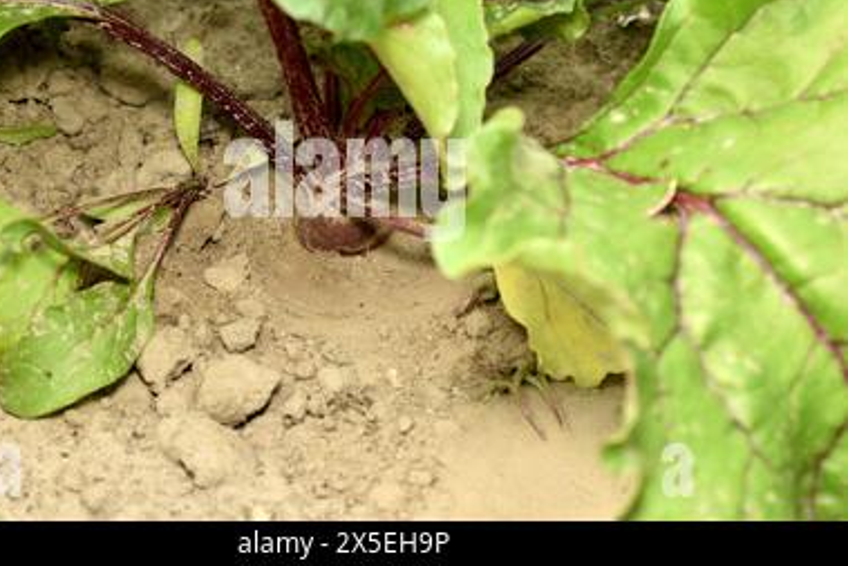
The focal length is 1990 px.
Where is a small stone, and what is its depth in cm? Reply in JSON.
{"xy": [204, 450], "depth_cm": 51.9}
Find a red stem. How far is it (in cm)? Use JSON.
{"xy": [191, 74], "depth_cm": 57.5}
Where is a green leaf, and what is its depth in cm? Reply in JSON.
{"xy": [48, 305], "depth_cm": 54.2}
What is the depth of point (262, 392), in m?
0.54
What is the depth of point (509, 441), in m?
0.53
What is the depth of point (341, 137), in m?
0.58
